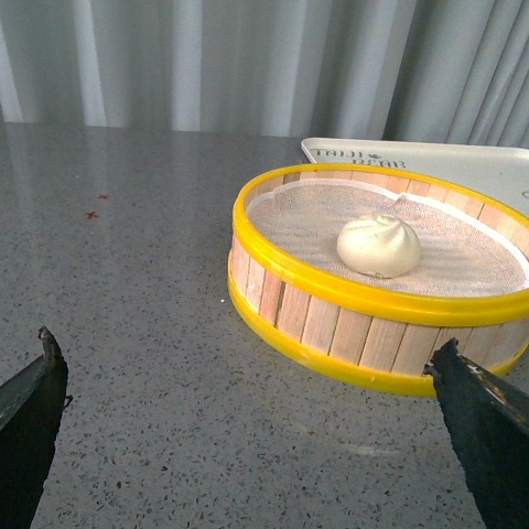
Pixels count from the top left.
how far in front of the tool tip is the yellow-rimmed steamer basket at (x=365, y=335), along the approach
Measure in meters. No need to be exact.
Looks like 0.11 m.
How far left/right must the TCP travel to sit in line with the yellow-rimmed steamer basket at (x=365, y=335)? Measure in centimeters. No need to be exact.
Around 8 cm right.
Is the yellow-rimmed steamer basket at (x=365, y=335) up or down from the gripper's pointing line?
Go down.
